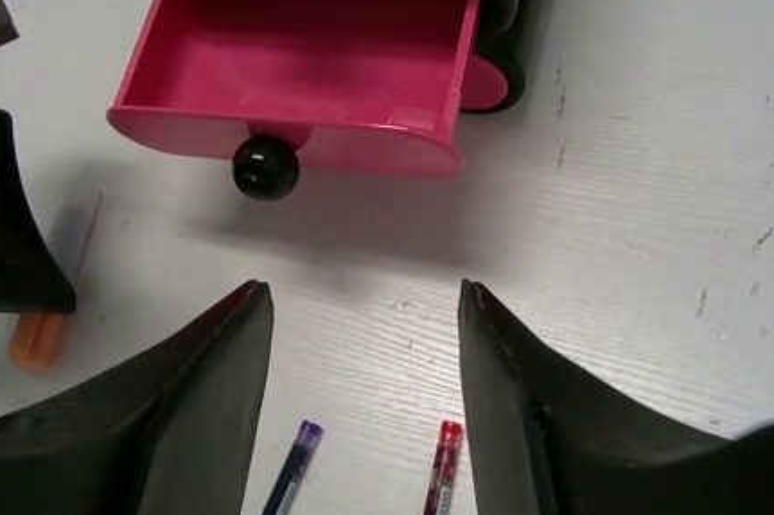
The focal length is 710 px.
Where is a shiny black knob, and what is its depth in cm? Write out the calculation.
Location: (268, 165)
Edge pixels: (232, 168), (299, 168)
Apparent size = 299 - 232 = 67 px
Physical size: about 2.9 cm
Depth = focal length * physical size / apparent size = 710 * 2.9 / 67 = 30.7 cm
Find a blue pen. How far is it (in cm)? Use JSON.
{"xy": [307, 438], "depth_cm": 33.9}
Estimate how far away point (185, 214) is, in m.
0.424
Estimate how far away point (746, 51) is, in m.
0.383
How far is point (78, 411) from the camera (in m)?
0.080
